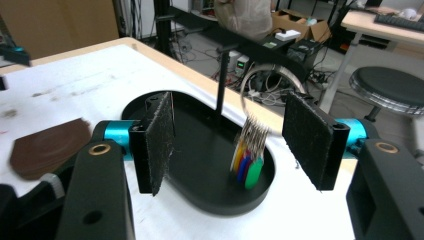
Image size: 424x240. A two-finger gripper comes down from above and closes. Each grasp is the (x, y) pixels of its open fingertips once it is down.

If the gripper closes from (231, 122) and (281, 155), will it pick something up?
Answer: Yes

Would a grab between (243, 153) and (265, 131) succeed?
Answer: Yes

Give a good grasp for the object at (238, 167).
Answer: [[231, 127], [274, 154]]

